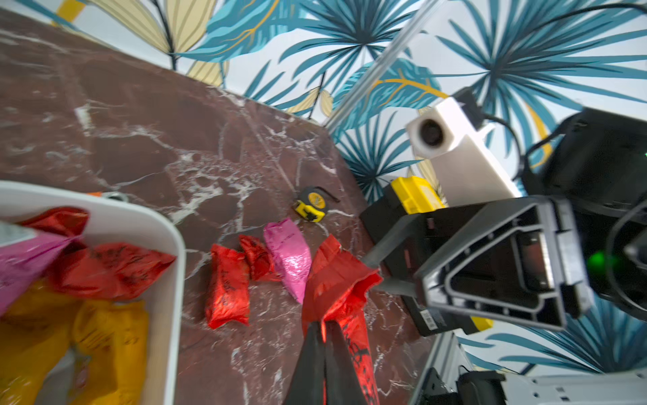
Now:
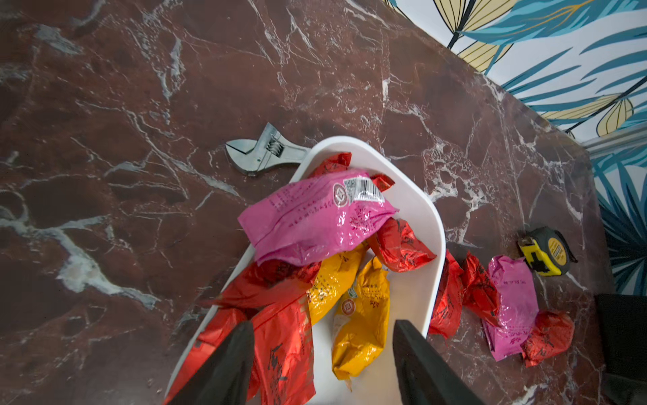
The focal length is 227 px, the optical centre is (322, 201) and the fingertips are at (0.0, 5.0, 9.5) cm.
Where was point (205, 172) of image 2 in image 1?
out of view
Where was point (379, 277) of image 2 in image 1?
[98, 317]
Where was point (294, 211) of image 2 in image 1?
out of view
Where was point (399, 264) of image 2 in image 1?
[119, 288]
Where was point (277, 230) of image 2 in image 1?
out of view
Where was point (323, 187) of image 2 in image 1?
out of view
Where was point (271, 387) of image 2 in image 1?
out of view
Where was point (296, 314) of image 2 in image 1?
out of view
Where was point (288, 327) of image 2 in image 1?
out of view
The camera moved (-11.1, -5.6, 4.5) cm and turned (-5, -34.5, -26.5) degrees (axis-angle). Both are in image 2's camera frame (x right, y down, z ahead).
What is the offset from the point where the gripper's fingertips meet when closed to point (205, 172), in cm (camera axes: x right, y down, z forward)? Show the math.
Same point in image 1: out of view, so can't triangulate
Depth ≈ 21.3 cm
Right of the camera ≈ -11.1 cm
Down from the camera ≈ -2.6 cm
Offset = (right, down, depth) − fingertips = (-11.1, -2.6, 21.3) − (0.0, 5.0, 9.5) = (-11.1, -7.6, 11.8) cm
Between the fingers? no
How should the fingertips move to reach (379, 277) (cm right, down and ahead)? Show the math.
Same point in image 1: (98, 317)
Lens distortion: small
Without the rotation = (98, 317) rotated by (5, 34.5, 26.5) degrees = (267, 212)
Parallax in x = 267 − 379 = -112 px
Pixels from centre = 267 − 322 = -55 px
Depth = (focal length × move right − pixels from centre × move ahead) / parallax = (227 × (-11.1) − (-55) × 4.5) / (-112) = (-2519.7 − (-247.5)) / (-112) = -2272.2 / (-112) = 20.3 cm
Right of the camera ≈ 5.1 cm
Down from the camera ≈ 6.4 cm
Offset = (right, down, depth) − fingertips = (5.1, 6.4, 20.3) − (0.0, 5.0, 9.5) = (5.1, 1.4, 10.8) cm
Between the fingers? no
